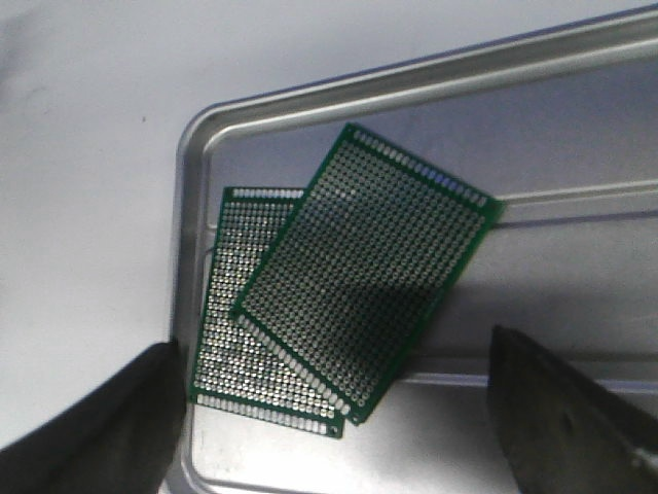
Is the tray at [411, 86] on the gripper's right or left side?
Right, I think.
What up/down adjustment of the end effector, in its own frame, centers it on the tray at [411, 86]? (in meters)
The gripper should go 0.057 m up.
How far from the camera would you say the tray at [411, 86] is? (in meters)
0.172 m.
